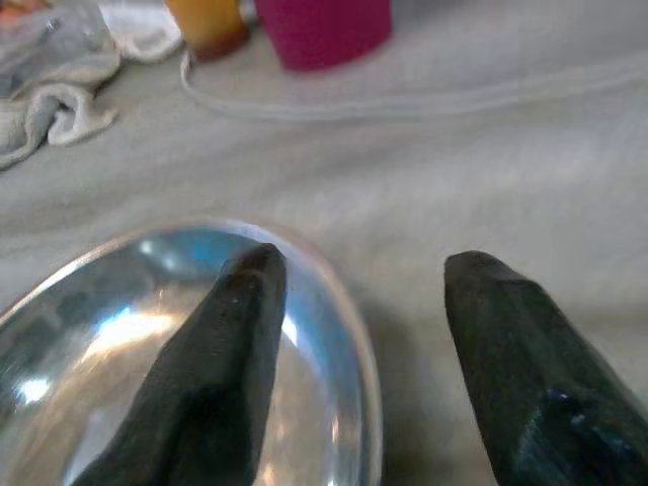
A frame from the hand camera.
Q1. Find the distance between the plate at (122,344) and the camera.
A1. About 0.171 metres

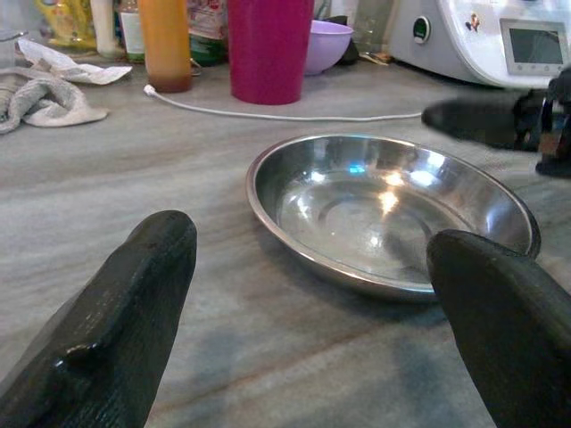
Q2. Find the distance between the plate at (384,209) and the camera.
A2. About 0.227 metres

